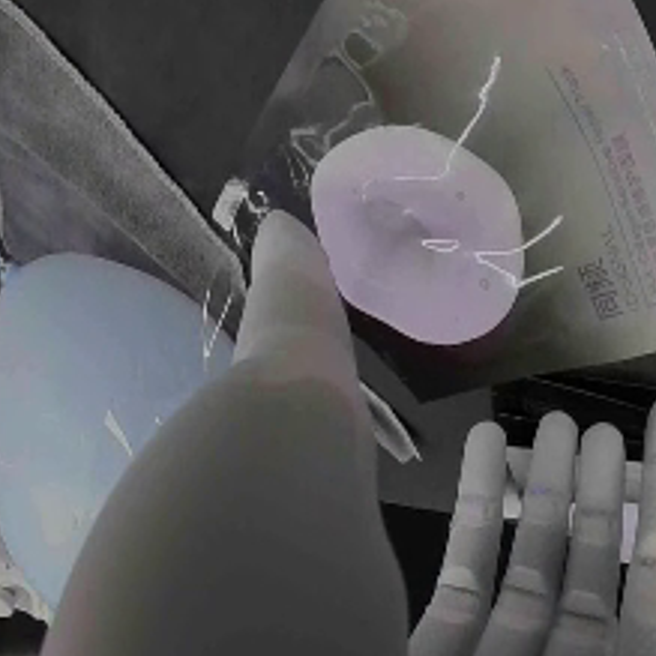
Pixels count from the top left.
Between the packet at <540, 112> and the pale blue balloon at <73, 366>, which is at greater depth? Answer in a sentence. Comparing the packet at <540, 112> with the pale blue balloon at <73, 366>, the object at greater depth is the pale blue balloon.
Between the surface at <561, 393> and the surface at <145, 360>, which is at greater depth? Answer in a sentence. Comparing the surface at <561, 393> with the surface at <145, 360>, the object at greater depth is the surface at <145, 360>.
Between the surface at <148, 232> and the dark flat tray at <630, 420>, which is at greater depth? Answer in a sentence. Comparing the surface at <148, 232> with the dark flat tray at <630, 420>, the object at greater depth is the surface at <148, 232>.
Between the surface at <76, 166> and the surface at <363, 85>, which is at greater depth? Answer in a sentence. Comparing the surface at <76, 166> with the surface at <363, 85>, the object at greater depth is the surface at <76, 166>.
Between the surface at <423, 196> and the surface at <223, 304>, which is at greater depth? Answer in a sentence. Comparing the surface at <423, 196> with the surface at <223, 304>, the object at greater depth is the surface at <223, 304>.
